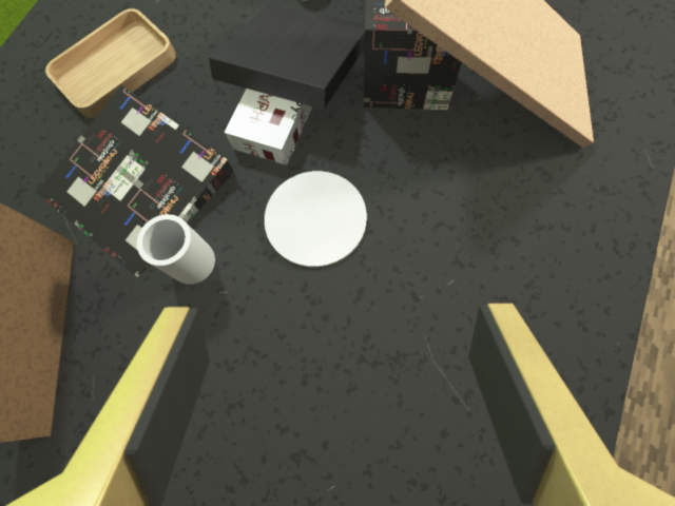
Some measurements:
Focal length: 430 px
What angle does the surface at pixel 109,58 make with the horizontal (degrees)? 0°
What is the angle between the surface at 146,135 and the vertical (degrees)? 80°
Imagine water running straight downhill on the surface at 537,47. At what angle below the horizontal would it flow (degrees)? 38°
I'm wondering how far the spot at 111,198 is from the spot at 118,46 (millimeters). 171 millimetres
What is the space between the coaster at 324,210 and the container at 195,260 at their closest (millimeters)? 47 millimetres
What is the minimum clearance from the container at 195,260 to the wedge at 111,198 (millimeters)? 9 millimetres
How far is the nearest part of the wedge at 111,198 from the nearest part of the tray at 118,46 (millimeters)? 8 millimetres
